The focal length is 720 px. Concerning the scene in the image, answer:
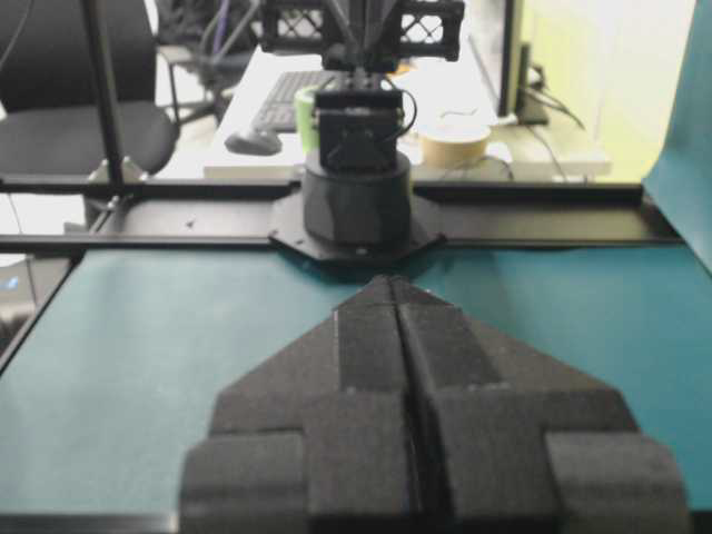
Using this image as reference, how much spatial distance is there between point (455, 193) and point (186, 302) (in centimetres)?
30.8

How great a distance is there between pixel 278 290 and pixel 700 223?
0.38 meters

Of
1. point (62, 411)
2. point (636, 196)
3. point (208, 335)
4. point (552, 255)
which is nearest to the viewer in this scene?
point (62, 411)

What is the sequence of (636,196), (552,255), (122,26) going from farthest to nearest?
1. (122,26)
2. (636,196)
3. (552,255)

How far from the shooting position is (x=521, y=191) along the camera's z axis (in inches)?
29.67

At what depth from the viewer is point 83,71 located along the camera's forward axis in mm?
1833

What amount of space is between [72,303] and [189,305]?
0.10m

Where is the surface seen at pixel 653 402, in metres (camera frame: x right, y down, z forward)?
(0.196, 0.081, 0.469)

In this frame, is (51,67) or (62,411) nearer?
(62,411)

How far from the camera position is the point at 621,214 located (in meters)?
0.73

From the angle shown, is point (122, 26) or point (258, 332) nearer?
point (258, 332)

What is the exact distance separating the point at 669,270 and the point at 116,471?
0.47m

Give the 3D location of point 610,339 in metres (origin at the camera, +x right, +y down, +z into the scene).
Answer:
(0.190, 0.046, 0.531)

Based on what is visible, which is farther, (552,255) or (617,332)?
(552,255)

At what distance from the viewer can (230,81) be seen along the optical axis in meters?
3.01

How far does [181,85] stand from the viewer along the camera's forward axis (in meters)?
3.25

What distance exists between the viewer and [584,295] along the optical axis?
587 millimetres

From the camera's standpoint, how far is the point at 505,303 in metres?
0.57

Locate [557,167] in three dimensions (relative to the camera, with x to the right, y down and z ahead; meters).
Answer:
(0.275, -0.147, 0.965)

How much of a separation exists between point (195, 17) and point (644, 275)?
2.85 metres

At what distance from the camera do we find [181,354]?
53.6 centimetres

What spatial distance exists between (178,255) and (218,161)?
319mm

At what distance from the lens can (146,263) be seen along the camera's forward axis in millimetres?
656
